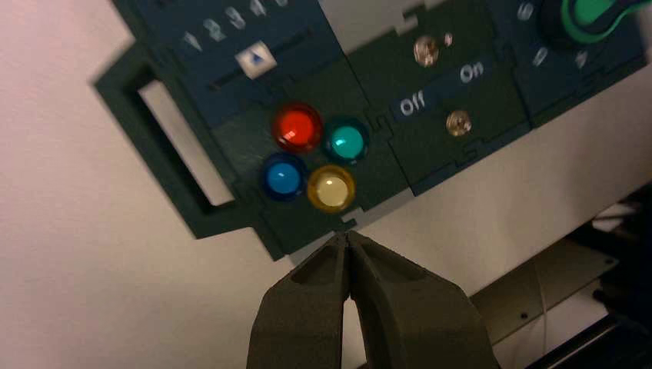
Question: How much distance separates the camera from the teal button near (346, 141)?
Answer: 21.5 centimetres

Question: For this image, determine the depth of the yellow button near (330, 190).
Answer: 22.1 centimetres

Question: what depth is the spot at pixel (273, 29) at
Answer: 20.5 centimetres

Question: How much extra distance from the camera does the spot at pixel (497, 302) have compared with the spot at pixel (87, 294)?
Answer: 19.3 centimetres

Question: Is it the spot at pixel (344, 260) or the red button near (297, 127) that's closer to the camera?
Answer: The spot at pixel (344, 260)

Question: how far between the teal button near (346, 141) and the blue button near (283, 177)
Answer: 4.6 centimetres

